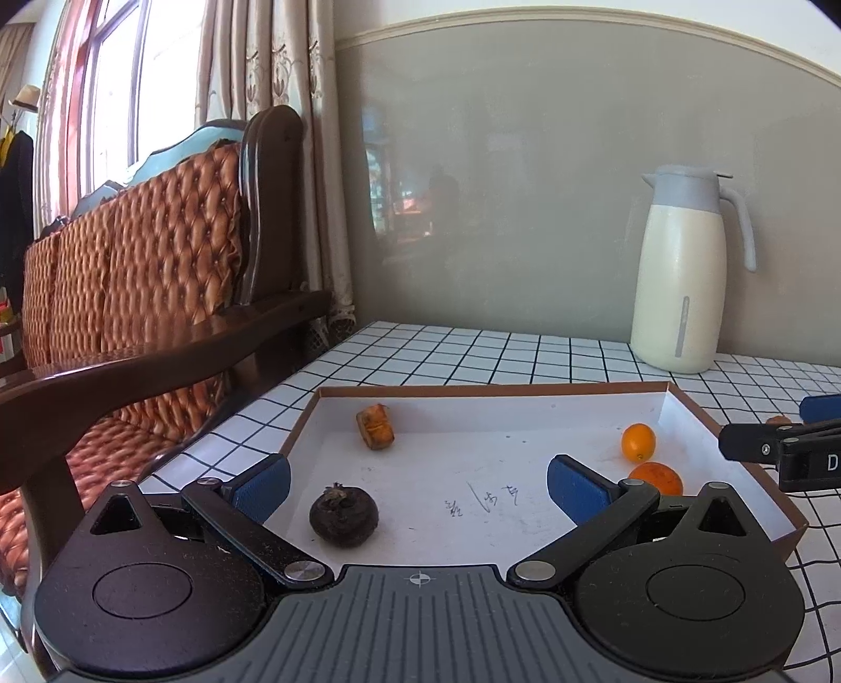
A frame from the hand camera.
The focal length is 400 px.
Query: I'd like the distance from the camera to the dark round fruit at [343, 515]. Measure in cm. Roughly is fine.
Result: about 22 cm
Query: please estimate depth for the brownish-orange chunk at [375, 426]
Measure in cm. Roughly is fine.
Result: about 31 cm
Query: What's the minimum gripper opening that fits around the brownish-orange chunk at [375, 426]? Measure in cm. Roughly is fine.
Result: about 3 cm
